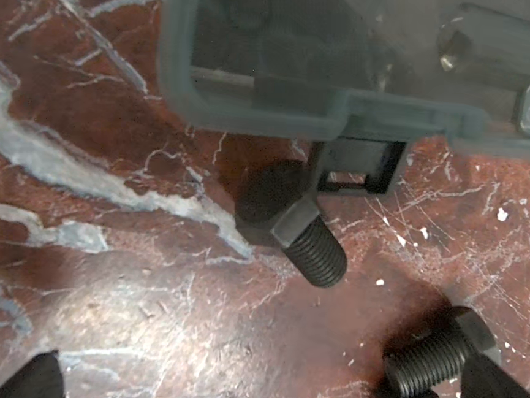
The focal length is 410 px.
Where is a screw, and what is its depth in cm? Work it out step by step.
Pixel: (429, 362)
Edges: (384, 371), (490, 330)
Size in pixels = √((490 − 384)² + (371 − 330)²) = 114 px
True size ≈ 4.3 cm
Distance from the camera = focal length × true size / size in pixels = 410 × 4.3 / 114 = 15.5 cm
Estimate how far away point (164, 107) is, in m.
0.119
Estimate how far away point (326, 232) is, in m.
0.131
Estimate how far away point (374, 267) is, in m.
0.159
